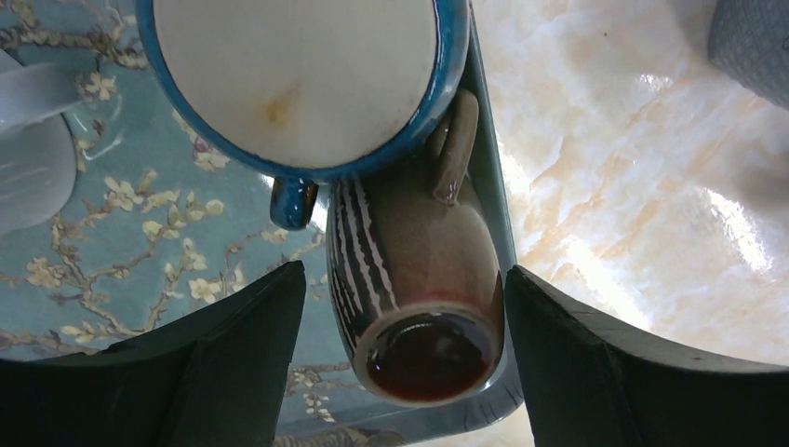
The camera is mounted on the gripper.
depth reading for the blue mug seen at (311, 84) - 9.4 cm
left/right shift for the blossom-patterned tray seen at (160, 239) - 11.1 cm to the left
the blossom-patterned tray seen at (160, 239) offset from fingertips along pointing direction - 3.2 cm
sideways alignment to the blue mug seen at (311, 84) - 2.1 cm to the left
